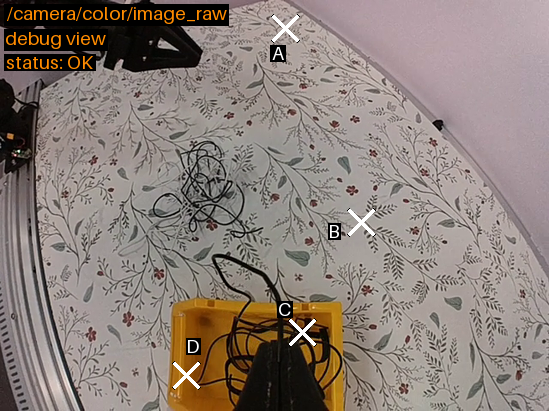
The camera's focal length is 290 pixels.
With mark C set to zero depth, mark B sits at 105 mm.
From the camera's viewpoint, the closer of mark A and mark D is mark D.
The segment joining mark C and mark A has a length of 642 mm.
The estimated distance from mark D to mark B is 289 mm.
